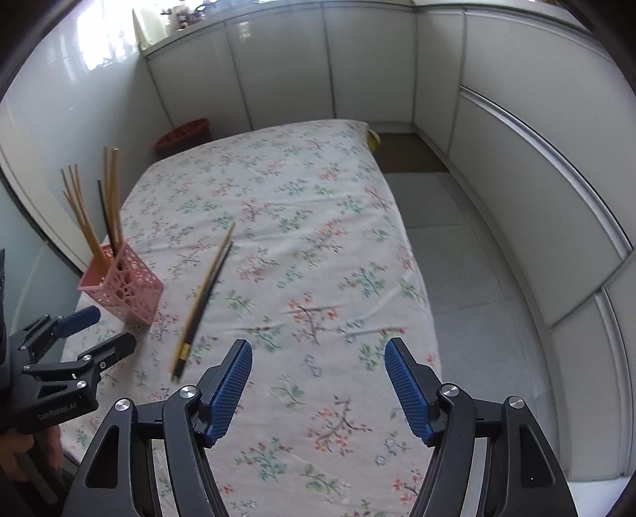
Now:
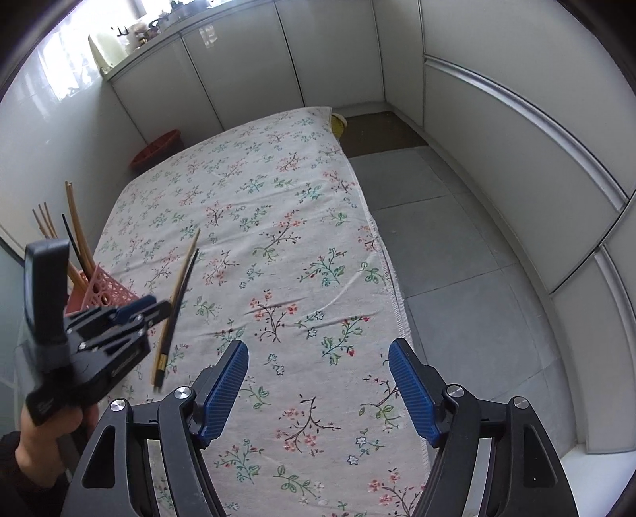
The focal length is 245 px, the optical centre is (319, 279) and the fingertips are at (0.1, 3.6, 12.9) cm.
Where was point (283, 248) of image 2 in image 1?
[324, 255]
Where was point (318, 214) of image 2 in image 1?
[360, 228]
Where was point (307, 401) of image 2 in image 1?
[341, 402]
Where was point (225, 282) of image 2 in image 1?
[263, 280]
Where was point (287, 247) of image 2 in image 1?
[329, 255]
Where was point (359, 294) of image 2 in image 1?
[397, 307]
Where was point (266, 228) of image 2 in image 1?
[307, 233]
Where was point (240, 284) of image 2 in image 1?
[278, 284]
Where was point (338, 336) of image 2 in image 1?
[375, 344]
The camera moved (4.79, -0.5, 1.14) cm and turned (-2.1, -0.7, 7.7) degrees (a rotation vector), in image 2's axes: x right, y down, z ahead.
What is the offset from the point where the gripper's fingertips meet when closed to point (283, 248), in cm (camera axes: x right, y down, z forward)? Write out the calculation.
Same point in image 1: (324, 255)
Lens distortion: small
With the camera's turn undone = (324, 255) rotated by (2.1, 0.7, -7.7) degrees = (323, 245)
Parallax in x = 323 - 283 = 40 px
Pixels from centre = 323 - 319 = 4 px
Depth = (focal length * move right - pixels from centre * move ahead) / parallax = (245 * 4.79 - 4 * 1.14) / 40 = (1173.55 - 4.56) / 40 = 1168.99 / 40 = 29.2 cm
Right of the camera = (x - centre x) * depth / focal length = (283 - 319) * 29.2 / 245 = -4.3 cm
Down from the camera = (y - centre y) * depth / focal length = (248 - 279) * 29.2 / 245 = -3.7 cm
Offset = (right, down, depth) - fingertips = (-4.3, -3.7, 29.2) - (0.1, 3.6, 12.9) = (-4.4, -7.3, 16.3) cm
Would closing now pinch that exact spot? no
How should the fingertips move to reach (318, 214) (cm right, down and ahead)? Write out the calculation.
Same point in image 1: (360, 228)
Lens distortion: small
With the camera's turn undone = (360, 228) rotated by (2.1, 0.7, -7.7) degrees = (356, 213)
Parallax in x = 356 - 318 = 38 px
Pixels from centre = 356 - 319 = 37 px
Depth = (focal length * move right - pixels from centre * move ahead) / parallax = (245 * 4.79 - 37 * 1.14) / 38 = (1173.55 - 42.18) / 38 = 1131.37 / 38 = 29.8 cm
Right of the camera = (x - centre x) * depth / focal length = (318 - 319) * 29.8 / 245 = -0.1 cm
Down from the camera = (y - centre y) * depth / focal length = (214 - 279) * 29.8 / 245 = -7.9 cm
Offset = (right, down, depth) - fingertips = (-0.1, -7.9, 29.8) - (0.1, 3.6, 12.9) = (-0.2, -11.5, 16.9) cm
Would closing now pinch that exact spot? no
